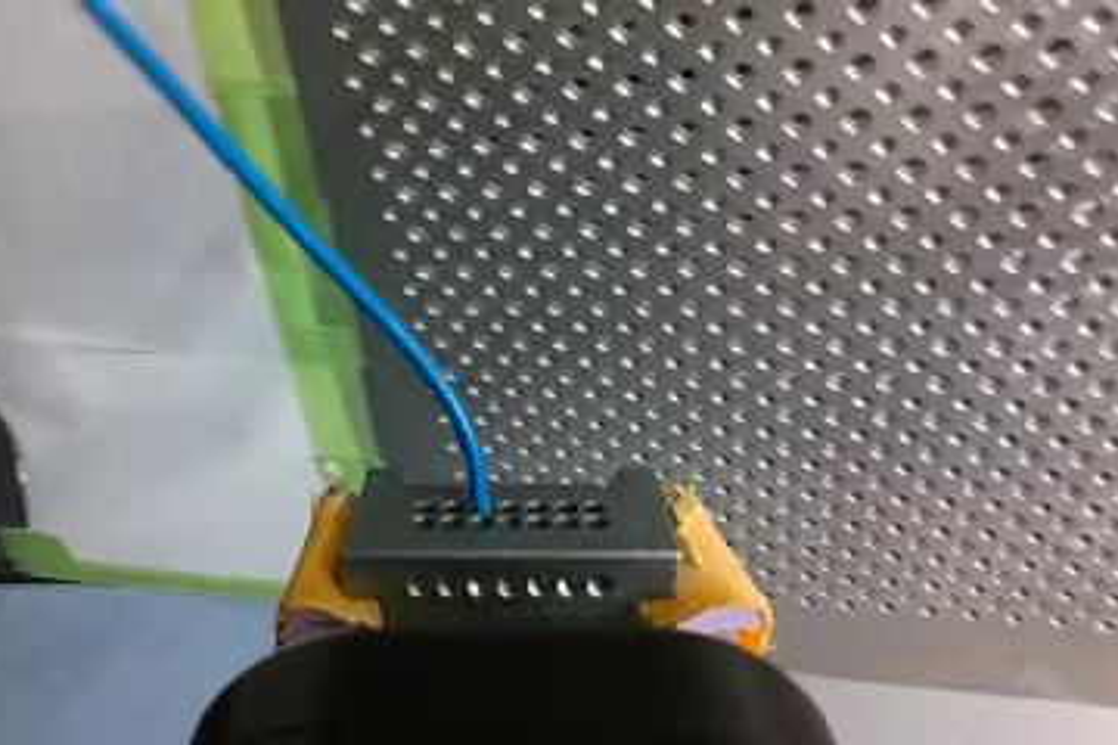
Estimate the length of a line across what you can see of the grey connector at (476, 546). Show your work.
Physical size ≈ 4.1 cm
Edges: (343, 546), (678, 546)
Apparent size = 678 - 343 = 335 px
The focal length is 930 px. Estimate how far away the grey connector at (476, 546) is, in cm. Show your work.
Distance = focal length * physical size / apparent size = 930 * 4.1 / 335 = 11.4 cm
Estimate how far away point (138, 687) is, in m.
0.737
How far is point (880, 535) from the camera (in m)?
0.458
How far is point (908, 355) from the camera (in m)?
0.391
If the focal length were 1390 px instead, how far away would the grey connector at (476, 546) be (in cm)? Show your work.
Distance = focal length * physical size / apparent size = 1390 * 4.1 / 335 = 17.0 cm
